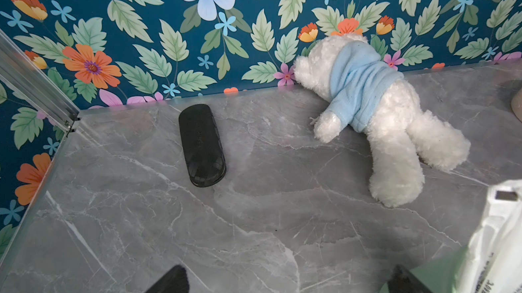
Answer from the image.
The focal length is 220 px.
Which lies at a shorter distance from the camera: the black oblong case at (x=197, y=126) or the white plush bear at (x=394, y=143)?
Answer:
the white plush bear
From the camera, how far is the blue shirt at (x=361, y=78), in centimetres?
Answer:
34.6 centimetres
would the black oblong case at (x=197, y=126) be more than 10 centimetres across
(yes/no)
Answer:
no
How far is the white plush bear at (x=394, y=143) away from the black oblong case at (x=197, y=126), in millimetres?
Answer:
323 millimetres
